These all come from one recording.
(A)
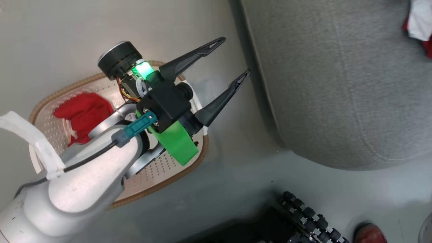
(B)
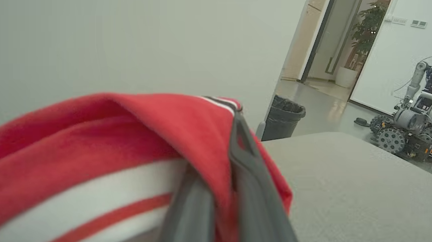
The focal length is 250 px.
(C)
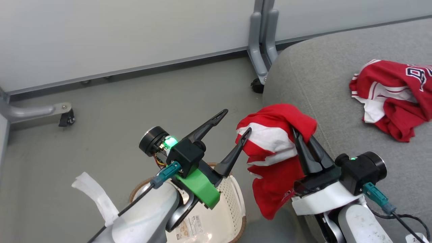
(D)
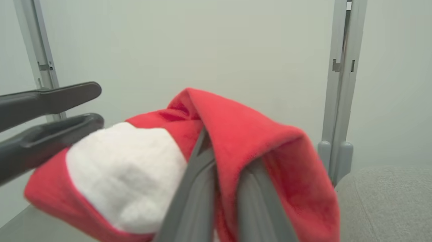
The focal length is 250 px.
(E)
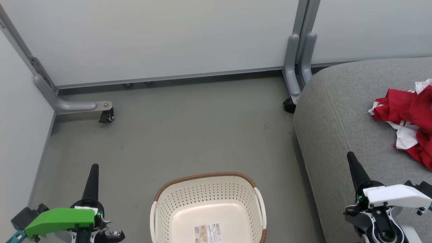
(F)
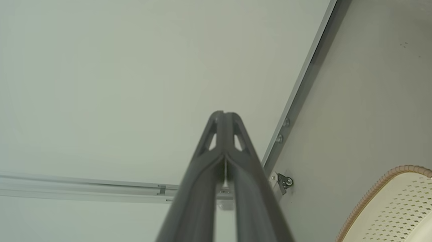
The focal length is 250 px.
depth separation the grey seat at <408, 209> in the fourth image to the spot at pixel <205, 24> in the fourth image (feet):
1.2
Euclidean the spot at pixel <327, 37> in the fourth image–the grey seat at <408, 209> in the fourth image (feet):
1.6
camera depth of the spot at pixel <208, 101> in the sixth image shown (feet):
2.9
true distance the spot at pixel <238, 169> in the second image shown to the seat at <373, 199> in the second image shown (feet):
1.6
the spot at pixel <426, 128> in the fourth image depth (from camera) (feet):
2.3
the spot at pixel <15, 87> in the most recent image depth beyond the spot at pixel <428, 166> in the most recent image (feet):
0.9
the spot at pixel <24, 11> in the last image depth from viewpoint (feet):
2.1
